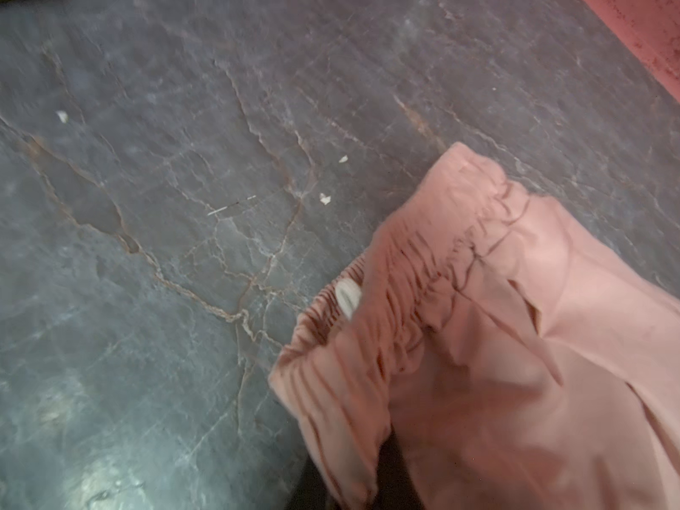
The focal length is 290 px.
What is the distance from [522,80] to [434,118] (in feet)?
0.354

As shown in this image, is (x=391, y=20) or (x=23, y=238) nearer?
(x=23, y=238)

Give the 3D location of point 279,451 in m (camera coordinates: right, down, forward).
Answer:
(-0.025, 0.077, 0.122)

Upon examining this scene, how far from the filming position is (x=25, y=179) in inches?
5.21

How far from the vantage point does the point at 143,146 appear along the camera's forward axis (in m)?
0.149

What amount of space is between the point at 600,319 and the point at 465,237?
0.090 m

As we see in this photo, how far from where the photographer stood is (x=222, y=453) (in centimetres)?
11.8

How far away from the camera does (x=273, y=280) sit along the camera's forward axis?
0.142 meters

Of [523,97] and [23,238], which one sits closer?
[23,238]

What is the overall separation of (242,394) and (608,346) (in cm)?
19.6

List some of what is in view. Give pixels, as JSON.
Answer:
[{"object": "gathered waistband", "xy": [407, 273]}]

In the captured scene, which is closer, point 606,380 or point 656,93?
point 606,380

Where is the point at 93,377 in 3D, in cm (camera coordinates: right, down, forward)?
(-9.7, 4.5, 11.6)

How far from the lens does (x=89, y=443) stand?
0.110 meters

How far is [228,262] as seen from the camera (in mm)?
141

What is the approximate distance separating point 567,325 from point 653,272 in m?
0.107

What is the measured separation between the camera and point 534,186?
0.201 metres

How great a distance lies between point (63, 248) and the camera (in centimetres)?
12.7
